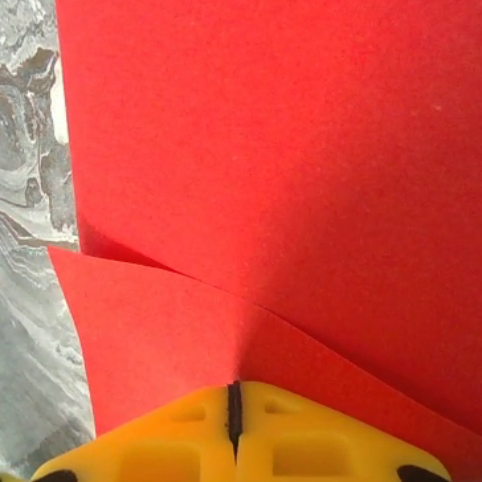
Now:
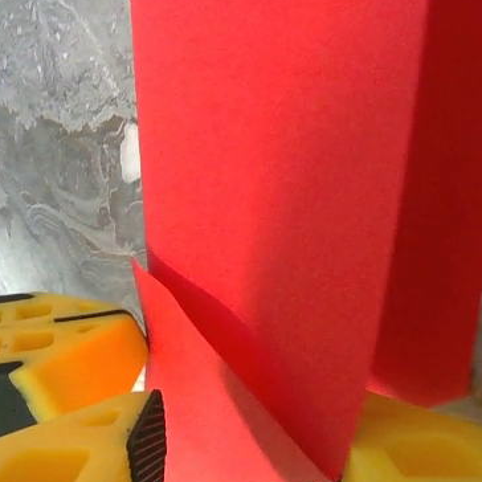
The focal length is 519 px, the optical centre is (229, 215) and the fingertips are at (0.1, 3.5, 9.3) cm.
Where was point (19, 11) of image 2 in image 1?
out of view
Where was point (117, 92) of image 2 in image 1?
[42, 14]
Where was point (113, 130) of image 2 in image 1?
[39, 71]
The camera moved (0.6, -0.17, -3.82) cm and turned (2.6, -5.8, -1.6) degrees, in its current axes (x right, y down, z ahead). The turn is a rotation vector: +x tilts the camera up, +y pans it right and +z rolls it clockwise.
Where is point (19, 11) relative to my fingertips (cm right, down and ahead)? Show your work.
Match in image 1: out of view, so can't triangulate
Depth by eye ≈ 18.5 cm
Right of the camera = (x - centre x) · depth / focal length = (19 - 229) · 18.5 / 519 = -7.5 cm
Down from the camera = (y - centre y) · depth / focal length = (11 - 215) · 18.5 / 519 = -7.3 cm
From the fingertips = (right, down, depth) - fingertips = (-7.5, -7.3, 18.5) - (0.1, 3.5, 9.3) = (-7.6, -10.8, 9.2) cm
Between the fingers? no
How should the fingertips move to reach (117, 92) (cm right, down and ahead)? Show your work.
Match in image 1: (42, 14)
Lens distortion: small
Without the rotation = (42, 14) rotated by (-2.6, 5.8, 1.6) degrees = (107, 42)
Parallax in y = 42 - 92 = -50 px
Pixels from centre = 42 - 215 = -173 px
Depth = (focal length · move down - pixels from centre · move ahead) / parallax = (519 · (-0.17) - (-173) · (-3.82)) / (-50) = (-88.23 - 660.86) / (-50) = -749.09 / (-50) = 15.0 cm
Right of the camera = (x - centre x) · depth / focal length = (117 - 229) · 15.0 / 519 = -3.2 cm
Down from the camera = (y - centre y) · depth / focal length = (92 - 215) · 15.0 / 519 = -3.6 cm
From the fingertips = (right, down, depth) - fingertips = (-3.2, -3.6, 15.0) - (0.1, 3.5, 9.3) = (-3.3, -7.1, 5.7) cm
Between the fingers? no
